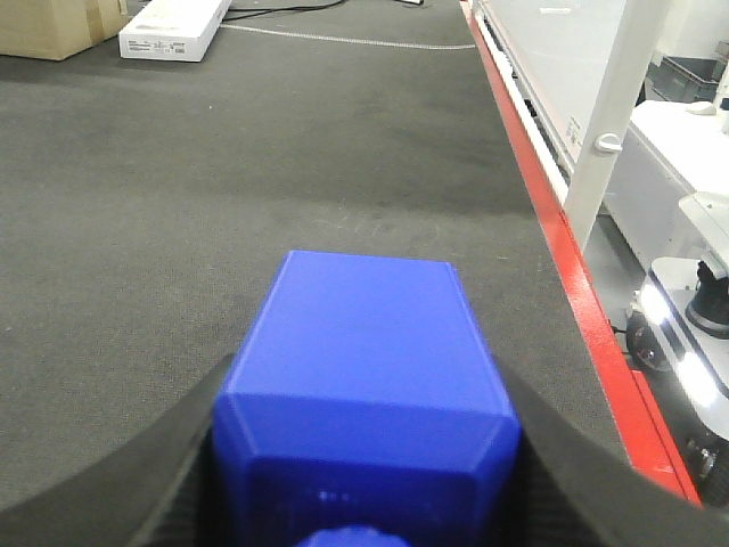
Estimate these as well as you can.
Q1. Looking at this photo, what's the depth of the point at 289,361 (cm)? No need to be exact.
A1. 9 centimetres.

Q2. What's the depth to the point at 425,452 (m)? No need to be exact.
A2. 0.08 metres.

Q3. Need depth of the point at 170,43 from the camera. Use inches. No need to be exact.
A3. 40 inches.

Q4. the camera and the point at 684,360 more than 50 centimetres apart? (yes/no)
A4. Yes.

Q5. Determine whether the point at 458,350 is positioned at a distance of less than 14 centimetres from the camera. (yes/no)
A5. Yes.

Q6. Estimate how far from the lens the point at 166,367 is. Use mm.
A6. 420 millimetres.

